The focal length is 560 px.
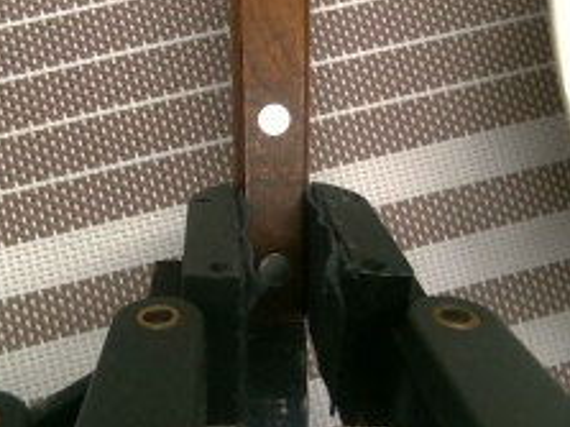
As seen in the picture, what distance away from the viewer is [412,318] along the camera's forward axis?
7.5 centimetres

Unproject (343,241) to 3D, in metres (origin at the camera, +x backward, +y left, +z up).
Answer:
(-0.084, -0.008, -0.004)

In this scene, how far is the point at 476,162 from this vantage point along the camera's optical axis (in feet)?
0.454

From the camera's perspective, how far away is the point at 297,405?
9.6cm

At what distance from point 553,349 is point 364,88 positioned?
7.5 centimetres

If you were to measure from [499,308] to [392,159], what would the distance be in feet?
0.140

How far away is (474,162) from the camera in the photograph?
138 mm

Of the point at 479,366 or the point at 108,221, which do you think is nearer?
the point at 479,366

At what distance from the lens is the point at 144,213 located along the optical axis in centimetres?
12.4

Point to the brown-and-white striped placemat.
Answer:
(85, 111)

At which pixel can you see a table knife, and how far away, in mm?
(272, 136), 95 mm

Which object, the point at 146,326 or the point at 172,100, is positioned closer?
the point at 146,326

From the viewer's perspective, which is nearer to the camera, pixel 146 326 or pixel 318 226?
pixel 146 326

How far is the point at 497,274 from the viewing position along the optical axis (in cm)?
13.6

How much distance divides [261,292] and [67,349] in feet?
0.172

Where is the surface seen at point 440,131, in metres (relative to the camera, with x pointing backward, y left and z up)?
(-0.138, -0.037, 0.019)

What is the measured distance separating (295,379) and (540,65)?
100 mm

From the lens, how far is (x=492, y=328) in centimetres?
7.4

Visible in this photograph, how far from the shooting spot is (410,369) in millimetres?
74
